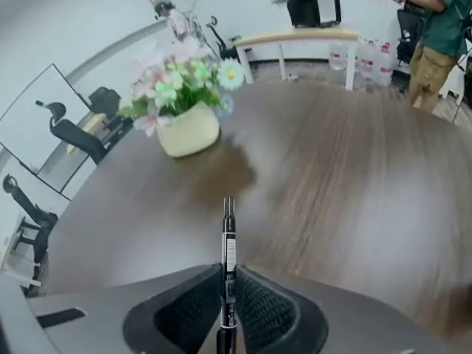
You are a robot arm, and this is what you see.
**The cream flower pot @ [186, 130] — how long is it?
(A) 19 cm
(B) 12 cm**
(B)

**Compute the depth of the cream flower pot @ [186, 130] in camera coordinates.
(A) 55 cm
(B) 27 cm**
(B)

